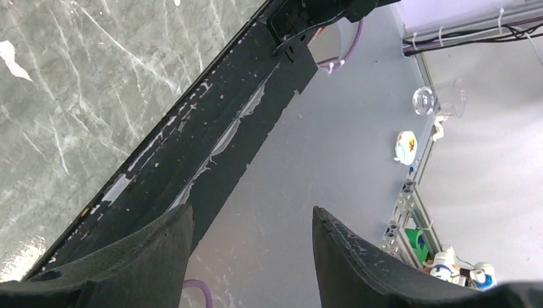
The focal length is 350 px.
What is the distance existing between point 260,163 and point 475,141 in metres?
0.91

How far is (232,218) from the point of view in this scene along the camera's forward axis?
434 millimetres

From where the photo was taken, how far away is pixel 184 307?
1.247 ft

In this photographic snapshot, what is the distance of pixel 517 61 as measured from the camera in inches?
33.77

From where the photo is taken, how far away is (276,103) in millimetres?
492

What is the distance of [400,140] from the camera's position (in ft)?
2.49

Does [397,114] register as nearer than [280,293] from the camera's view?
No

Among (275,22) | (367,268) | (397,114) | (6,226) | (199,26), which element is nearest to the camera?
(367,268)

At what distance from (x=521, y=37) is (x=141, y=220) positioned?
0.76m

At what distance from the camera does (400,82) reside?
2.582ft

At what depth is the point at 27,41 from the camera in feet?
0.94

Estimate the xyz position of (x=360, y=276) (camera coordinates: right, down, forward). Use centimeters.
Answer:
(1.9, 2.7, 7.6)

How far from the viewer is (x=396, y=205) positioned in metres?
0.78

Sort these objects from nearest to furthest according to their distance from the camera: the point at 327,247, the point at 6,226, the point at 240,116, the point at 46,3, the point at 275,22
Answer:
the point at 327,247, the point at 6,226, the point at 46,3, the point at 240,116, the point at 275,22

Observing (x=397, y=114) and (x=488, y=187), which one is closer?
(x=397, y=114)

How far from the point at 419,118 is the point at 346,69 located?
33.8cm

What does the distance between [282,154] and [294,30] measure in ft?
0.58

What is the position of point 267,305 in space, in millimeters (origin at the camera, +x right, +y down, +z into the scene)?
(-5, 211, 478)

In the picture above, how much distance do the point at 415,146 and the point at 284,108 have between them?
1.402 ft

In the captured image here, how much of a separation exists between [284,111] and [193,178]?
0.18m

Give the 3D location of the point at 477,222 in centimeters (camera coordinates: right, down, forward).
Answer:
(86.7, 28.6, 146.6)

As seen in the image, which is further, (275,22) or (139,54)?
(275,22)

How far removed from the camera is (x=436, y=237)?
35.79 inches
